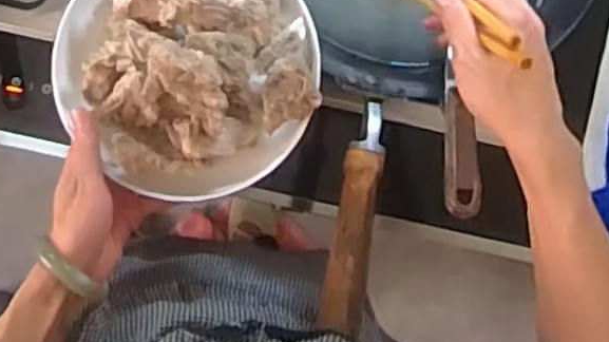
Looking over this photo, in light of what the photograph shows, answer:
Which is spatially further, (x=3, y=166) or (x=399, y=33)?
(x=3, y=166)

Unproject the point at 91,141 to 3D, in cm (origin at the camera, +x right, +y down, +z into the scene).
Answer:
(-15.6, -2.1, 51.6)

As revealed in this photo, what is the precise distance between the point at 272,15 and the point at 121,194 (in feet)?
0.60

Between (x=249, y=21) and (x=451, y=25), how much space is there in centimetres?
14.4

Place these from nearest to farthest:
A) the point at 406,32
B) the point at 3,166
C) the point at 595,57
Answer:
the point at 406,32 → the point at 595,57 → the point at 3,166

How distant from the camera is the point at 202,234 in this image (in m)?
1.48

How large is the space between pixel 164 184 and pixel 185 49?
0.11 metres

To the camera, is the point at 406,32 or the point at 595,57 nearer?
the point at 406,32

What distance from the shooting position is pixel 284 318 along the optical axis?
601mm

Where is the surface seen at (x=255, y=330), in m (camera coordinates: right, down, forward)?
(-0.033, 0.105, 0.480)

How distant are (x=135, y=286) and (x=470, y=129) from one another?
11.80 inches

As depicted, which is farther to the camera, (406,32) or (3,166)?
(3,166)

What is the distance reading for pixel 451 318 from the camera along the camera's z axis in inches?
60.53

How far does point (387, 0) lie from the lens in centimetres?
66.1

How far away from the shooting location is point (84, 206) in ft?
1.67

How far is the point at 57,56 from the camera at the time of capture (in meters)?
0.53

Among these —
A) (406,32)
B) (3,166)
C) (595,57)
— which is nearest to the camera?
(406,32)

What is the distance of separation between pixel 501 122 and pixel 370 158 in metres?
0.11

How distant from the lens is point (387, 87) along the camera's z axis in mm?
626

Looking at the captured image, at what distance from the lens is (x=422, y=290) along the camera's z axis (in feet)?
5.09

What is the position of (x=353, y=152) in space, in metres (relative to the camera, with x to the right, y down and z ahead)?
(0.037, -0.015, 0.586)

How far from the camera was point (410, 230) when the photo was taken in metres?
1.53

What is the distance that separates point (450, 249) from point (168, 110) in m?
1.06
